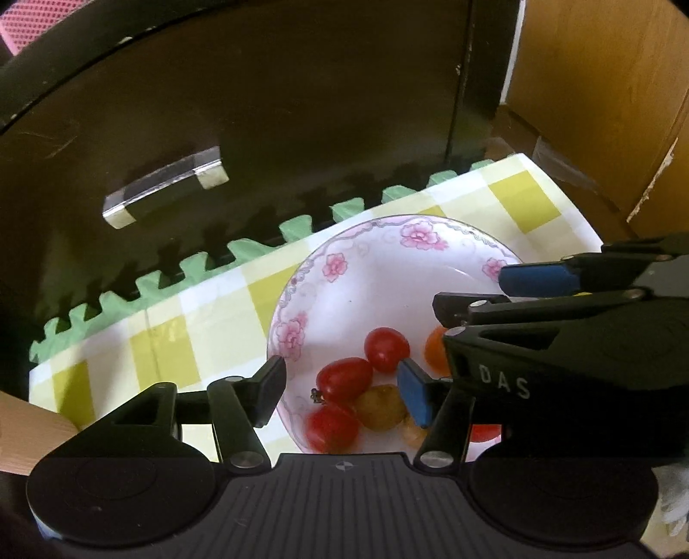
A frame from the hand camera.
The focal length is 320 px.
Q: Tell me how wide the smaller tomato near (345, 379) is.
[1] 5.3 centimetres [2] 3.4 centimetres
A: 2
Q: What's the z-distance of the smaller tomato near (345, 379) from the camera?
[1] 17.8 centimetres [2] 30.0 centimetres [3] 50.7 centimetres
A: 1
Q: Which one is closer up, the flowered white bowl or the red tomato near (386, 346)?
[1] the flowered white bowl [2] the red tomato
A: 2
